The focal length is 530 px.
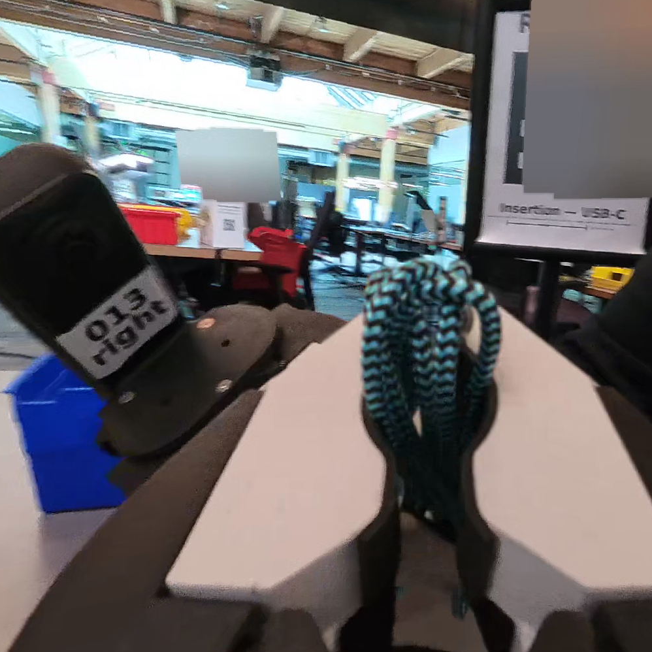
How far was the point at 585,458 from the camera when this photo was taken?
7.3 centimetres

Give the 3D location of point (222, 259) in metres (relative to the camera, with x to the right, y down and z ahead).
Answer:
(-0.317, -0.221, 1.869)

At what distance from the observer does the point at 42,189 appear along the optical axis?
16.8cm

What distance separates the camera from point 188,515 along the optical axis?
0.076 m

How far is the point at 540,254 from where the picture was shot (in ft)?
2.078

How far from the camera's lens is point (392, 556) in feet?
0.249

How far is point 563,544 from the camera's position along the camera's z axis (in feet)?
0.203

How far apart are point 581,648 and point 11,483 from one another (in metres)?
0.529

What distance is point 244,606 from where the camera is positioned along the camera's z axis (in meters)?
0.064

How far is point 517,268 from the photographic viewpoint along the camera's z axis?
8.099 ft

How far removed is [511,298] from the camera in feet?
8.553

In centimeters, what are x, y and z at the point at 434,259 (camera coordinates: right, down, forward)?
(1.9, -1.2, 8.9)

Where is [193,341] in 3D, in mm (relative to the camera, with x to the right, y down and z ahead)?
(-50, 6, 227)

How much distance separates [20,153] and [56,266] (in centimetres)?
3.3
